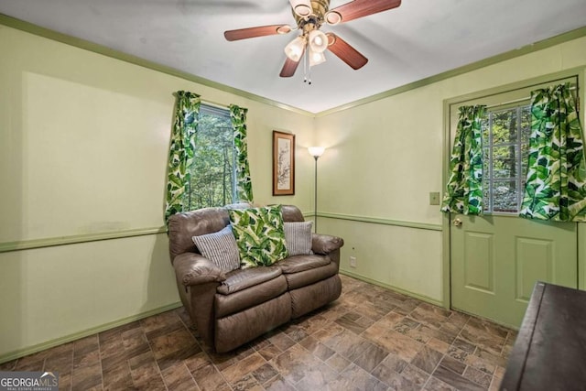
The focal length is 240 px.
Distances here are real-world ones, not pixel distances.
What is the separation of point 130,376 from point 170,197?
1.45 m

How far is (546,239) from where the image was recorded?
6.54 ft

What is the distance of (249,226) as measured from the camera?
2.33 meters

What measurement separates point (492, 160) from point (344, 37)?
5.77 feet

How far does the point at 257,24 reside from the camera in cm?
178

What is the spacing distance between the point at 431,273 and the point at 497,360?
3.15ft

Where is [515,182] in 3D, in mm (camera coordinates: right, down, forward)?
(1974, -114, 2146)

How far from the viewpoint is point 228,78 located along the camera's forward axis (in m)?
2.66

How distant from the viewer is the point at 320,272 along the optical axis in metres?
2.36

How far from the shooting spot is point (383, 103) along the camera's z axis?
118 inches

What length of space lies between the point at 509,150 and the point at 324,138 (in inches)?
87.0

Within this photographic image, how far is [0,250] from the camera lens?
173cm

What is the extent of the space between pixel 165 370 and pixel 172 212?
1331 mm

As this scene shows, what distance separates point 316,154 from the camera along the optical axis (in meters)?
3.62

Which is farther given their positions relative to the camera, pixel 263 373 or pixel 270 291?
pixel 270 291

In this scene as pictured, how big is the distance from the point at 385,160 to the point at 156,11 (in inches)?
103

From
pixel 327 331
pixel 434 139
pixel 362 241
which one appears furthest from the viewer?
pixel 362 241

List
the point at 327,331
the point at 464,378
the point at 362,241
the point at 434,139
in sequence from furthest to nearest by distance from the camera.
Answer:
the point at 362,241
the point at 434,139
the point at 327,331
the point at 464,378

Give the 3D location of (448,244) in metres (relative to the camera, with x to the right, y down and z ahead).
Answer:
(1.61, 0.51, 2.51)

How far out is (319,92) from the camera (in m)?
3.04

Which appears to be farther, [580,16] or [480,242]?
[480,242]

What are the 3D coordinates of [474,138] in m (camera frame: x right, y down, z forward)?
(1.70, -0.53, 2.26)

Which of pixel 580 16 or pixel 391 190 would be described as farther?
pixel 391 190
